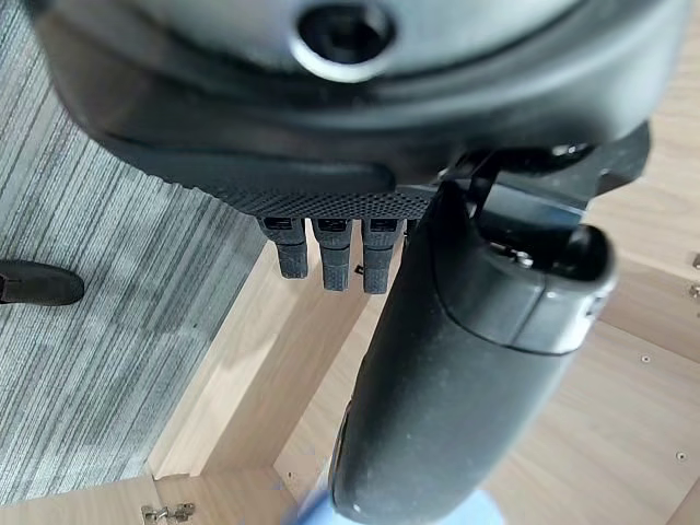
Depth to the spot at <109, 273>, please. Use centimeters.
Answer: About 58.8 cm.
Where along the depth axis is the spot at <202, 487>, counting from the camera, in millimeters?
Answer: About 758 mm.
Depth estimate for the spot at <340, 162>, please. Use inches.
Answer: About 2.3 in.
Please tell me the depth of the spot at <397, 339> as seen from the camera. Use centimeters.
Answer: About 6.8 cm.
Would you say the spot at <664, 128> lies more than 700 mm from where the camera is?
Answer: No.
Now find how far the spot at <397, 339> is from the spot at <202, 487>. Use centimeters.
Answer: About 91.3 cm.
